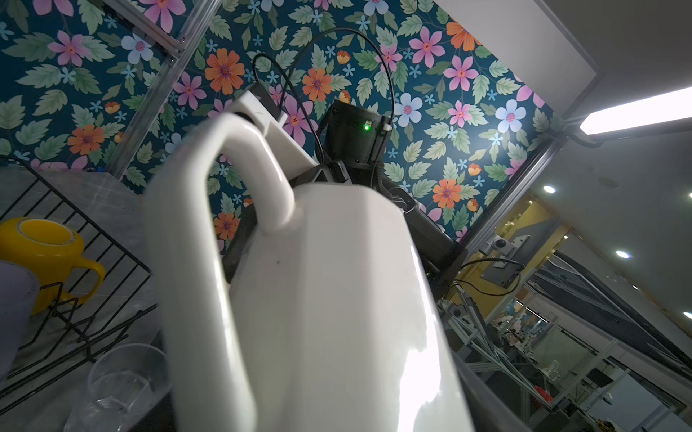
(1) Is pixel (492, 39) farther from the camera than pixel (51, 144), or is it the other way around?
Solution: pixel (492, 39)
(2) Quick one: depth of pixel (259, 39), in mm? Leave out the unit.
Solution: 712
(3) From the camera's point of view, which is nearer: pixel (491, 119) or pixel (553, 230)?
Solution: pixel (553, 230)
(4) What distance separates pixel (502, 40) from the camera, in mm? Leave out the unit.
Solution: 771
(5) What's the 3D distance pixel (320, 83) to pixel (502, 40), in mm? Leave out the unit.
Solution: 601
